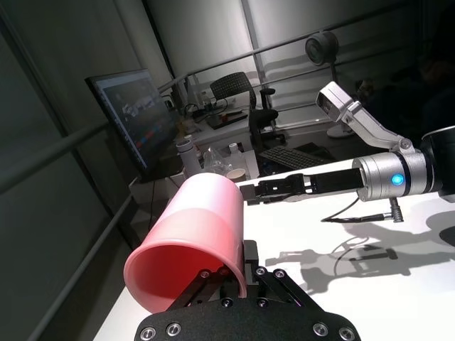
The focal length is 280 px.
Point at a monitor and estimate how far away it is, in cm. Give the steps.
Pixel: (131, 103)
Edges: (115, 74), (162, 153)
Apparent size = √((162 - 115)² + (153 - 74)²) = 92 px
True size ≈ 35.8 cm
Distance = focal length · true size / apparent size = 280 · 35.8 / 92 = 109.0 cm
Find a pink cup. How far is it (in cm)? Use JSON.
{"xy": [196, 236], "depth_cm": 13.9}
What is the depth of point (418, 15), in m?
2.599
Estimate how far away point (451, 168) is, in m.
0.312
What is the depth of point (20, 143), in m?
0.998
